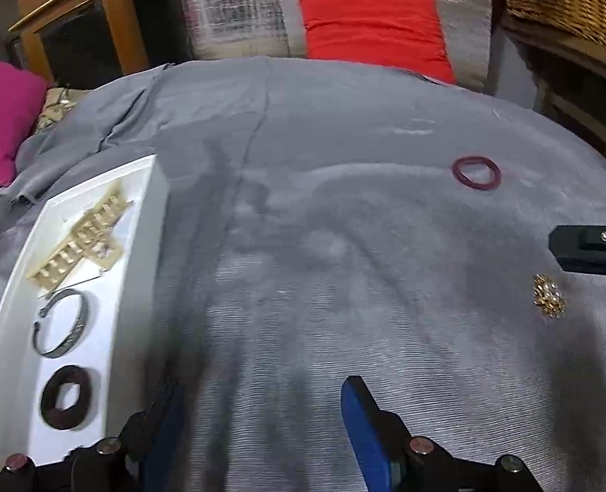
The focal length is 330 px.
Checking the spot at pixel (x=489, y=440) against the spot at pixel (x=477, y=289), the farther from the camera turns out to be the spot at pixel (x=477, y=289).
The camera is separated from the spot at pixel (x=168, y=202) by 12in.
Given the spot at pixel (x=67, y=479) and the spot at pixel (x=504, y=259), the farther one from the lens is the spot at pixel (x=504, y=259).
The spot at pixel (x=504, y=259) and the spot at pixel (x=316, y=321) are 6in apart.
